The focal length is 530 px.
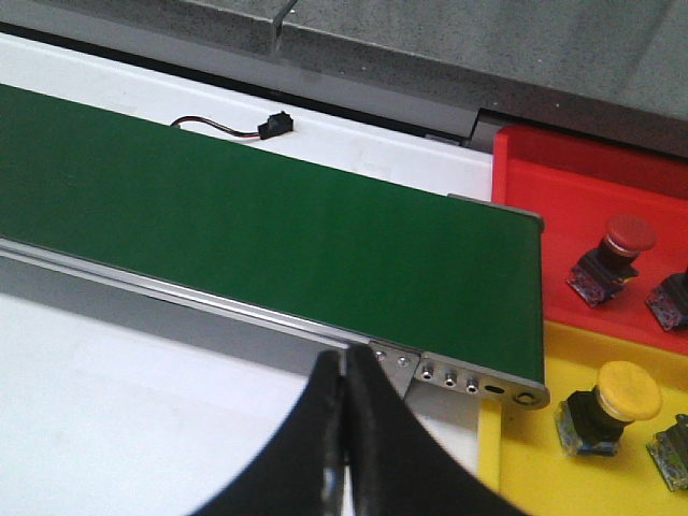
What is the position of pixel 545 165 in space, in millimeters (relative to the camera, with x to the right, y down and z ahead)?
(223, -87, 578)

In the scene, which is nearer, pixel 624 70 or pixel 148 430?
pixel 148 430

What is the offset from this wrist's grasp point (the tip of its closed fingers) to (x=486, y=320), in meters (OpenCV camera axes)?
(0.093, 0.018, 0.233)

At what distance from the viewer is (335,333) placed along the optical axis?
13.12 inches

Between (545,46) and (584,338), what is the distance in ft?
1.08

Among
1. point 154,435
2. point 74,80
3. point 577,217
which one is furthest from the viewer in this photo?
point 74,80

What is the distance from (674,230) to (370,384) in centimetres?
55.2

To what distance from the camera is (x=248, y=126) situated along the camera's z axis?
1.866 ft

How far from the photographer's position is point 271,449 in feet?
0.25

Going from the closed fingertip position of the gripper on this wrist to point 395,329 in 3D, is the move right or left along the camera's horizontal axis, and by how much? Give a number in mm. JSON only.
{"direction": "right", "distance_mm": 32}

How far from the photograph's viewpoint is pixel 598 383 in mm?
326

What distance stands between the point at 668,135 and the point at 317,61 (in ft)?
1.16

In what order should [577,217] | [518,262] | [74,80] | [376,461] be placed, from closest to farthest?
[376,461]
[518,262]
[577,217]
[74,80]

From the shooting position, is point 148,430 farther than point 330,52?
No

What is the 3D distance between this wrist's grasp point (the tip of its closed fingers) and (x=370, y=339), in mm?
217

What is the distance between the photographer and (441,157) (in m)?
0.57

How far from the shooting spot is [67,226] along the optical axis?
36.0 centimetres

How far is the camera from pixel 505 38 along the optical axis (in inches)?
22.49

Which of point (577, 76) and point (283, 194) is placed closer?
point (283, 194)

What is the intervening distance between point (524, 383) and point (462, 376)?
3.6 centimetres

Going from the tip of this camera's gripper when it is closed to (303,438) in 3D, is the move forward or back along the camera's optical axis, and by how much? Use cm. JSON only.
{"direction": "back", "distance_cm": 3.8}

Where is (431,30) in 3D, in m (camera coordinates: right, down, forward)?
(0.096, -0.227, 0.562)

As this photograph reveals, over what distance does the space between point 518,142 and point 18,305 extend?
0.49 metres

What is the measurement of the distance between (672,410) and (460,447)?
16.9 centimetres

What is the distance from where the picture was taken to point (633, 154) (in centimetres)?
54.9

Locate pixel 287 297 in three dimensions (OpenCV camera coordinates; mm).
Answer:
(-34, 33, 343)

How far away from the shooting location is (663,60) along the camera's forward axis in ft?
1.91
